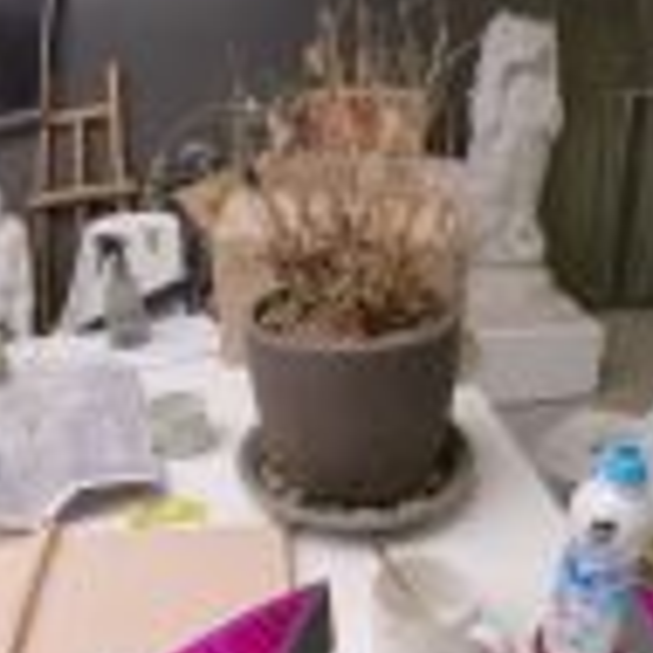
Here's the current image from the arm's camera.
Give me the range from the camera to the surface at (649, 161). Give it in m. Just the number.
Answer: 2.999
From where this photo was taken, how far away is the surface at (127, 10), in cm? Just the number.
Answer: 223.8
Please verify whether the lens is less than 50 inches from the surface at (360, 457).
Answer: Yes.
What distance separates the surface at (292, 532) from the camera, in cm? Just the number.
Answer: 60.2
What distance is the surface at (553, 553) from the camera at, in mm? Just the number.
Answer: 540
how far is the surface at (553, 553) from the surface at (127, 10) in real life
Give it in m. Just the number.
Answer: 2.599
